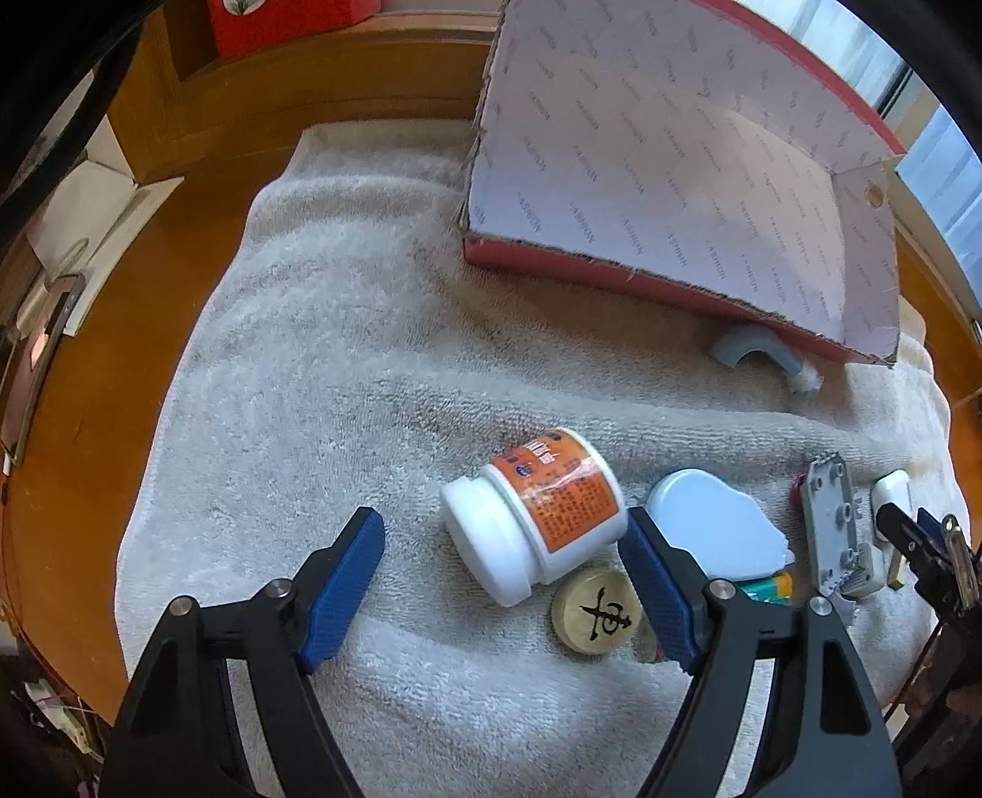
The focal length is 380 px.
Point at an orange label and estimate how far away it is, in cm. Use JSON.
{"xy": [553, 475], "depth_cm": 9.8}
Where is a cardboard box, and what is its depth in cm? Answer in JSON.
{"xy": [669, 151], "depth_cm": 16.3}
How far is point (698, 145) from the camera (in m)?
0.163
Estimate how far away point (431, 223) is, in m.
0.171
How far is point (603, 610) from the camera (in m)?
0.108
